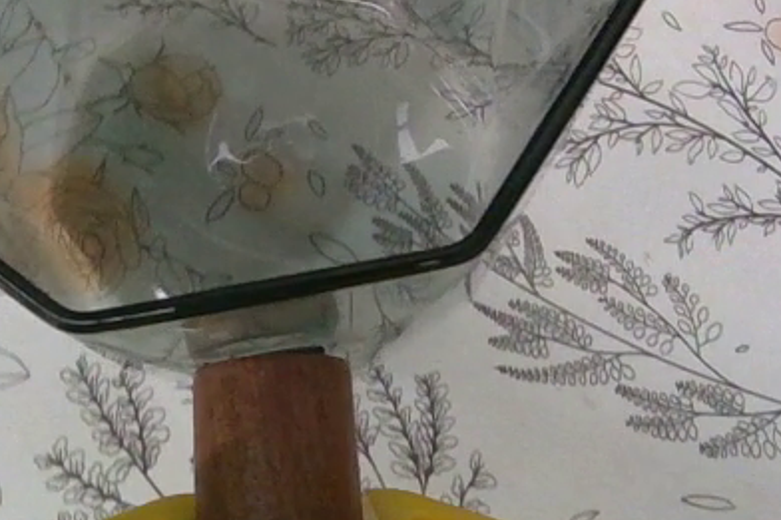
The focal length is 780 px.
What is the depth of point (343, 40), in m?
0.18
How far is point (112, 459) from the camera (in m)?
0.15
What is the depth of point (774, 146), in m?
0.18
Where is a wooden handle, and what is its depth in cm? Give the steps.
Location: (275, 443)
Edge pixels: (195, 504), (360, 491)
Span in the image = √((360 − 195)² + (504 − 491)²) = 166 px
Physical span ≈ 1.6 cm
Distance = focal length × physical span / span in the image = 780 × 1.6 / 166 = 7.5 cm
